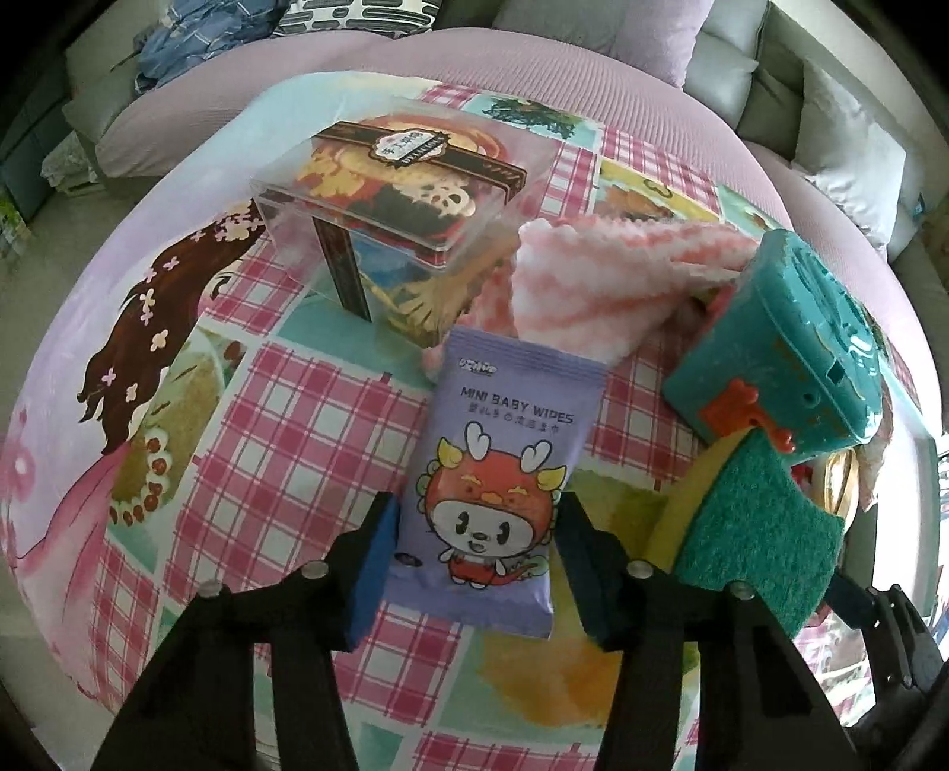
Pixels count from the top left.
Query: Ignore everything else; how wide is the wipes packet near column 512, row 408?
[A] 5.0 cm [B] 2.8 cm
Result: A
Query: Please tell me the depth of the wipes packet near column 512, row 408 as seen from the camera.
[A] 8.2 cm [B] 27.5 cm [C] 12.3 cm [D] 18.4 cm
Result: C
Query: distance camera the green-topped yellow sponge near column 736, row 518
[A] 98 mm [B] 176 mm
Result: A
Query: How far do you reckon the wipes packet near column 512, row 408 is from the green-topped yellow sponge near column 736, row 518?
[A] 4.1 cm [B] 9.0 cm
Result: B
